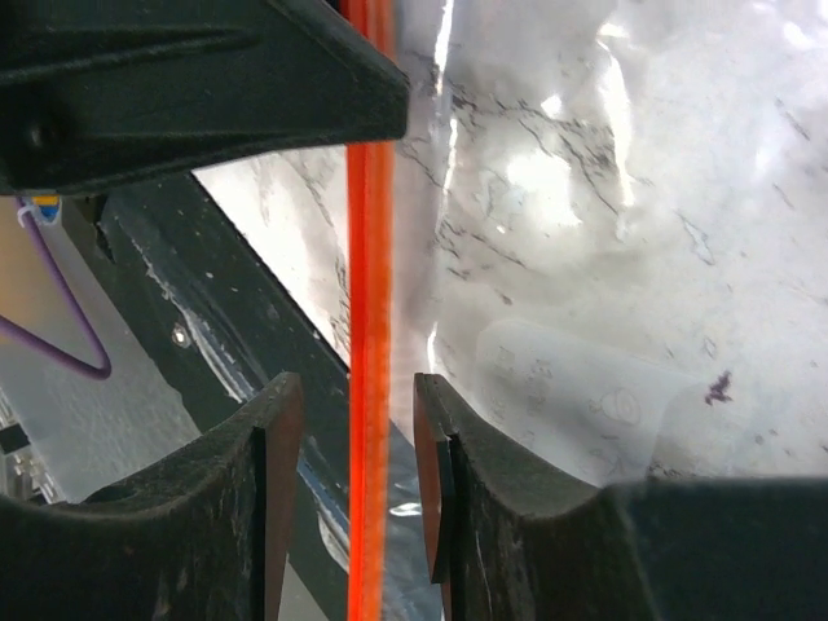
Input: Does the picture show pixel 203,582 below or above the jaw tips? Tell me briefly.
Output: In the picture, pixel 203,582 is below the jaw tips.
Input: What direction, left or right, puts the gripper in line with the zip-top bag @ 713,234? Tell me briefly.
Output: right
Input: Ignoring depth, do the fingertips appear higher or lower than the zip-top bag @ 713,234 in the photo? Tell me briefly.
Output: In the photo, the fingertips appear lower than the zip-top bag @ 713,234.
